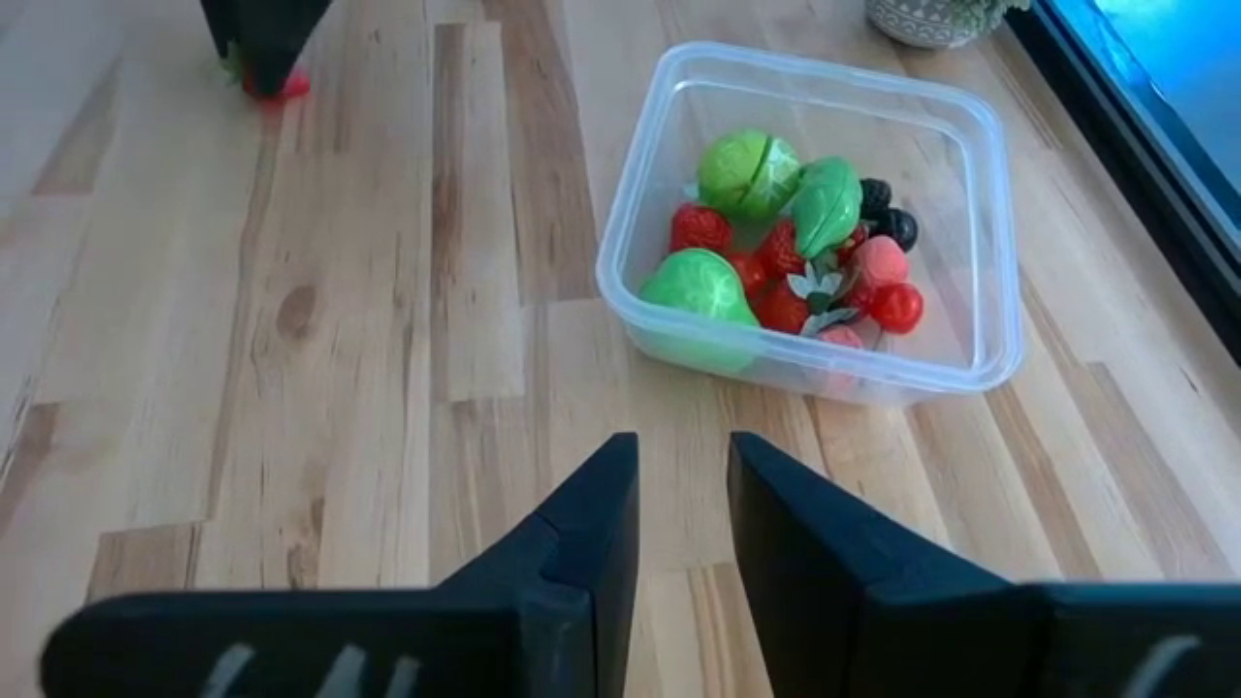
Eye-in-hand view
### Is the red berry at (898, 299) or the toy produce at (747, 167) bigger in real life? Return JSON.
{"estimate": "toy produce"}

### I need the red berry at the strawberry at (700, 225). Do I move it left or right in the picture? Return JSON.
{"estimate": "left"}

### On the screen, to get to the toy produce, which vertical direction does the red berry need to take? Return JSON.
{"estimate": "up"}

### the move from the toy produce at (747, 167) to the strawberry at (700, 225) in camera left/right, up/down, forward/back? Answer in cm. Positive means right and up and forward. Return JSON.
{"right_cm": -2.2, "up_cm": -2.8, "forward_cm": 0.5}

